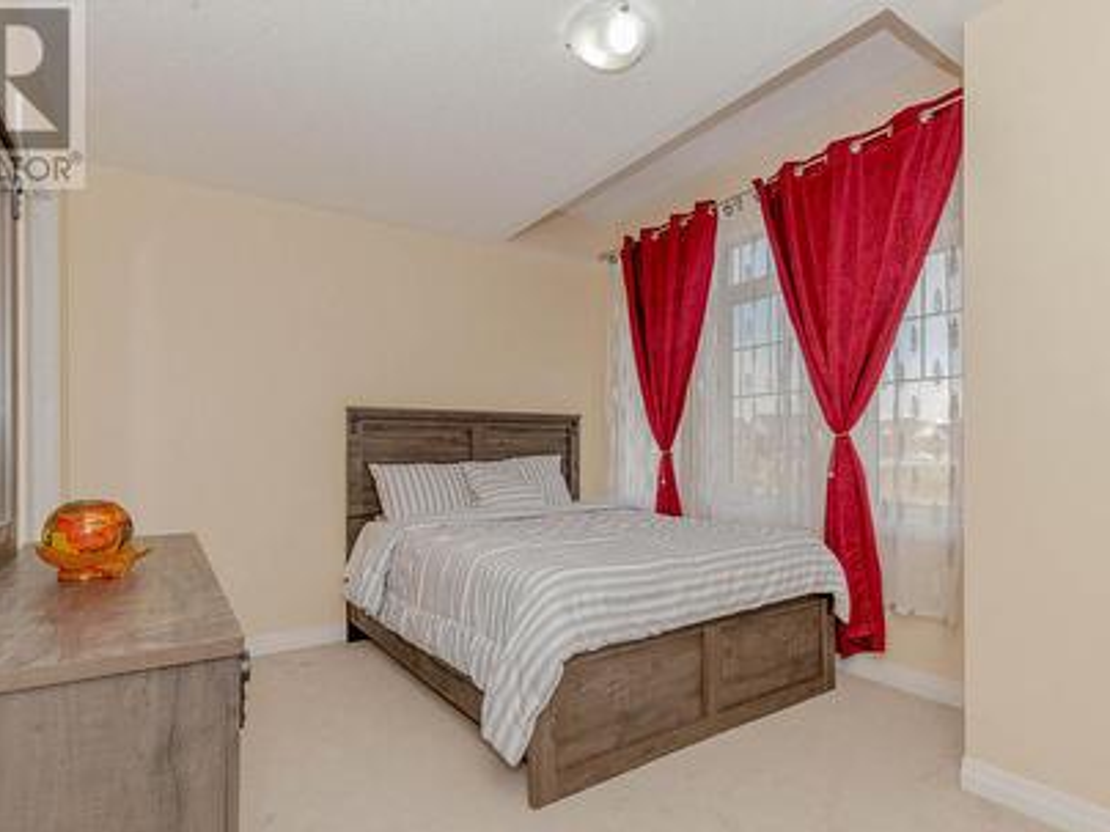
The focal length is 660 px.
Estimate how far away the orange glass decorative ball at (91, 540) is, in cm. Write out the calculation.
Edges: (36, 550), (146, 550)
Physical size ≈ 22.1 cm
Size in pixels = 146 − 36 = 110 px
Depth = focal length × physical size ÷ size in pixels = 660 × 22.1 ÷ 110 = 132.6 cm
